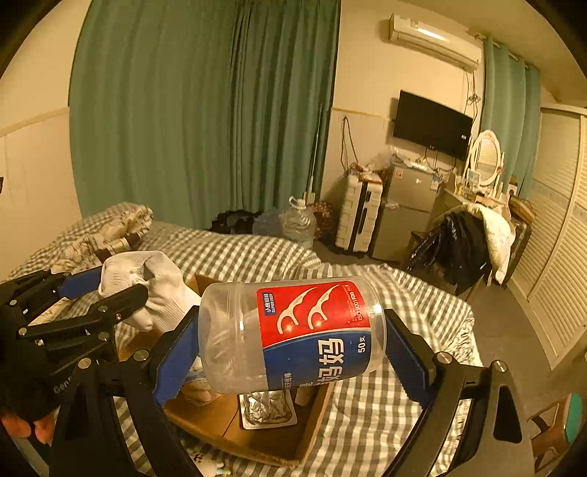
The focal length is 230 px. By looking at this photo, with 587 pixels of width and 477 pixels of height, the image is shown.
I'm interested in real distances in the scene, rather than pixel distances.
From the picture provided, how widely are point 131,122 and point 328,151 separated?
1563 millimetres

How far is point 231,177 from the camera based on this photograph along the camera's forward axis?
6.949 feet

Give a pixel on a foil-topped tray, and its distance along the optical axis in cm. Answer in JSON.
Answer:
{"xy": [265, 410], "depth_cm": 22.9}

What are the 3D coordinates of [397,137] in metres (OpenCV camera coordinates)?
(0.868, -0.909, 1.593)

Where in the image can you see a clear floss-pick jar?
(290, 334)

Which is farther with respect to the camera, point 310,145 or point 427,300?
point 310,145

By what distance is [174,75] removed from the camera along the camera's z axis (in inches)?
37.61

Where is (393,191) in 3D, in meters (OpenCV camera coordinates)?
(0.729, -0.397, 1.508)

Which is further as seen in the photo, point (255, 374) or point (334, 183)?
point (334, 183)

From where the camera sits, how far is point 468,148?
140.9 centimetres

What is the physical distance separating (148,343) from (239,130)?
6.906 ft

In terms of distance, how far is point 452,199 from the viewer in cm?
146.8

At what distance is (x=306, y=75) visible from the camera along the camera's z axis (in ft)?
5.223

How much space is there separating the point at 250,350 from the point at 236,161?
219.9cm

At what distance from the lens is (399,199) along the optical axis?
1.525 meters

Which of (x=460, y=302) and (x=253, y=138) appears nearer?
(x=460, y=302)

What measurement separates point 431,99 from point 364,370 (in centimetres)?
208.7

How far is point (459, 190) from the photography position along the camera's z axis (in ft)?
4.808

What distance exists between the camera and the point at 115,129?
0.736 m
